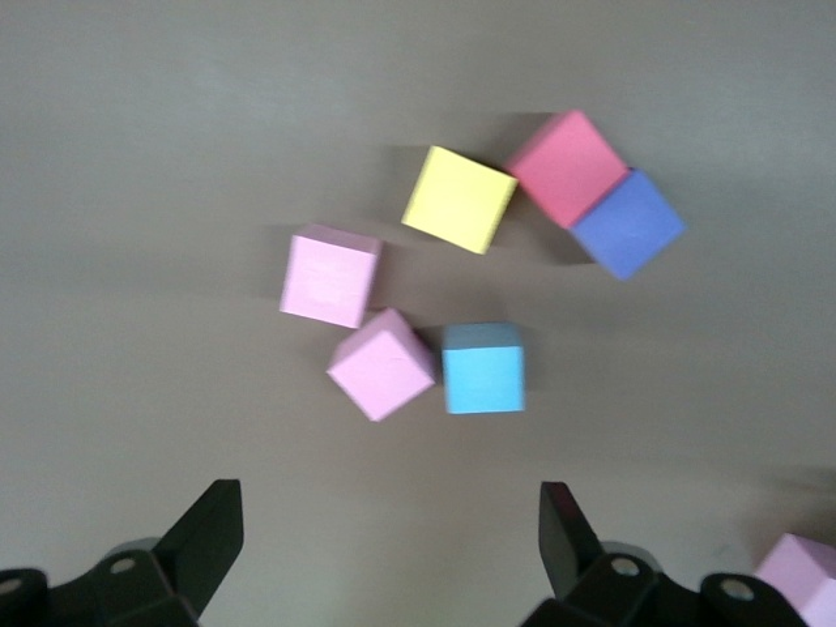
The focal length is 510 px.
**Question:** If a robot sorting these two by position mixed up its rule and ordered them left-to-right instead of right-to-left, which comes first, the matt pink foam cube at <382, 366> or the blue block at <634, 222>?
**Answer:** The matt pink foam cube.

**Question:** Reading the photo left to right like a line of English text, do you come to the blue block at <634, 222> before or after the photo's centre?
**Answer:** After.

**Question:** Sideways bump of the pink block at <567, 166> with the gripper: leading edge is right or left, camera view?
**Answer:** Right.

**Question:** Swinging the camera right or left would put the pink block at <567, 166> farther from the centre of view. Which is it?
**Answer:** Left.

